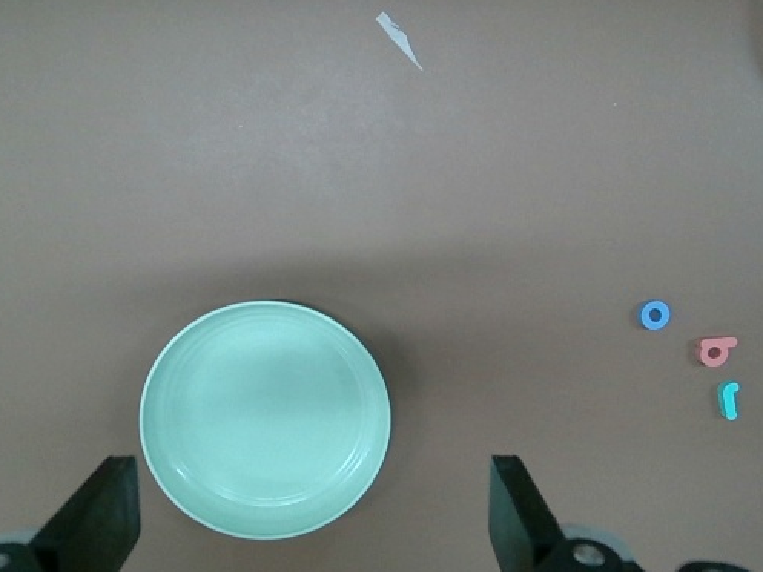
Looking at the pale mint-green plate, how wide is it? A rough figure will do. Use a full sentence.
The estimated width of the pale mint-green plate is 8 in.

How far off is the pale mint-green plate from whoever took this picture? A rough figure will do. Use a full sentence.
The range from the camera to the pale mint-green plate is 19 in.

